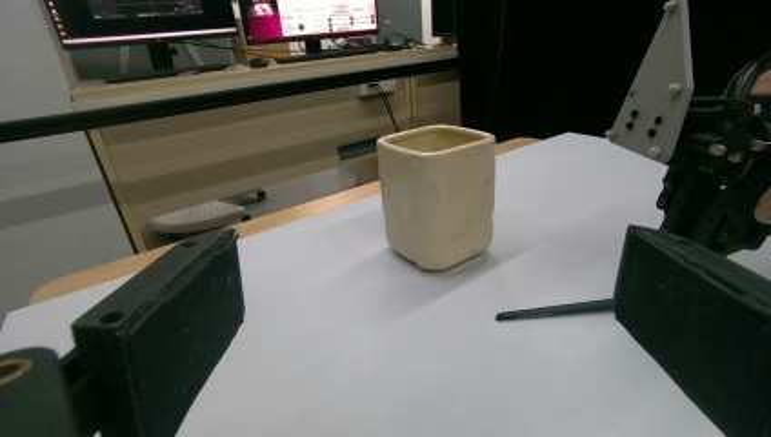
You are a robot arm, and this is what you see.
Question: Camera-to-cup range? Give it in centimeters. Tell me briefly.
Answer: The cup sits 30.6 centimeters from the camera.

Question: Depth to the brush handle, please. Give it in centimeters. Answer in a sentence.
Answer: The camera is separated from the brush handle by 28.1 centimeters.

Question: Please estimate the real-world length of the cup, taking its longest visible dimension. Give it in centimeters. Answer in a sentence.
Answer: Judging from the image, the cup is about 13.6 centimeters long.

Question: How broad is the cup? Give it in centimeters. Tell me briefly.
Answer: The cup measures 9.5 centimeters across.

